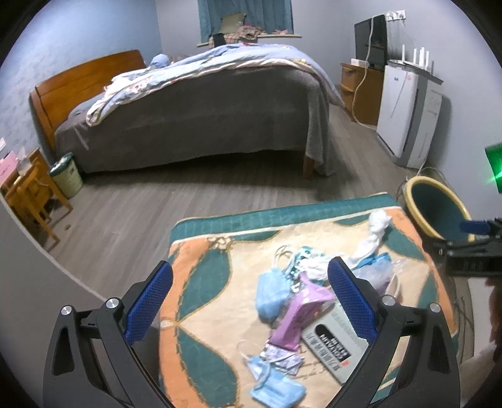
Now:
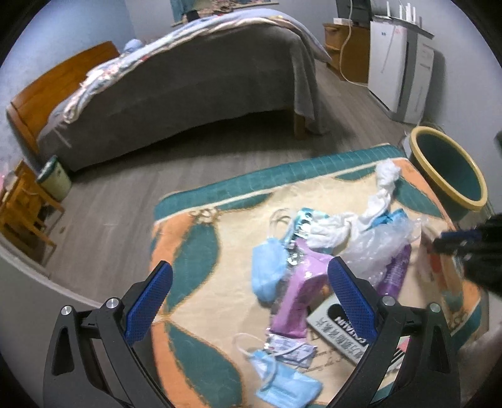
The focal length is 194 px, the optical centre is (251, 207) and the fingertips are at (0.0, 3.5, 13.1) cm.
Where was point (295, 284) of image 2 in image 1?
[295, 306]
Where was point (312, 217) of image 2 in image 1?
[310, 254]
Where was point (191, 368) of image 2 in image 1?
[194, 368]
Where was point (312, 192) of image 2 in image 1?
[312, 233]
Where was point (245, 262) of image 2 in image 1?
[251, 285]
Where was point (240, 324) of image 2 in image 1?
[241, 335]
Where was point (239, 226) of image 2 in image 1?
[249, 255]
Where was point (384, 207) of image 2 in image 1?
[372, 251]
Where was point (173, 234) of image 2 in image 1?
[190, 254]
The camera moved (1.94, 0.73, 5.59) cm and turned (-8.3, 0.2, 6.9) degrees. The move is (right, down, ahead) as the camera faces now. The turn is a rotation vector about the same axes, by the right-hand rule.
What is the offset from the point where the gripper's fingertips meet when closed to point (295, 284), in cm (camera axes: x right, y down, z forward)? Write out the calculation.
Match in image 1: (295, 306)
Lens distortion: too large to triangulate
Depth ≈ 17.1 cm
Right of the camera ≈ 4.2 cm
Down from the camera ≈ 7.3 cm
From the fingertips = (right, down, depth) − fingertips = (4.2, 7.3, 17.1) − (0.0, 3.5, 13.1) = (4.2, 3.8, 4.0) cm
Is that point where the fingertips would close? no
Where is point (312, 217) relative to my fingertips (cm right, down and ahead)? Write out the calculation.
Match in image 1: (310, 254)
Lens distortion: small
Without the rotation = (310, 254) rotated by (8.3, -0.2, -6.9) degrees = (311, 218)
Parallax in x = 311 − 312 = -1 px, too small to triangulate
Depth ≈ 26.0 cm
Right of the camera ≈ 8.5 cm
Down from the camera ≈ 1.3 cm
From the fingertips = (right, down, depth) − fingertips = (8.5, 1.3, 26.0) − (0.0, 3.5, 13.1) = (8.5, -2.2, 12.9) cm
Is that point where the fingertips would close? no
